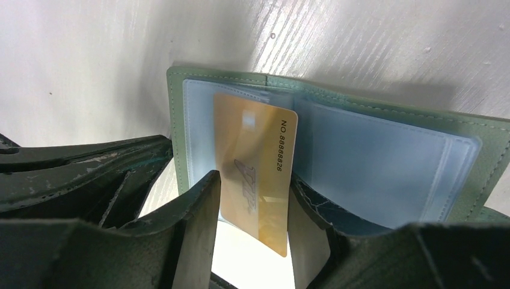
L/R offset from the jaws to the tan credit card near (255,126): 3 millimeters to the right
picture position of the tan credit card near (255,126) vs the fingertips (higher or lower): higher
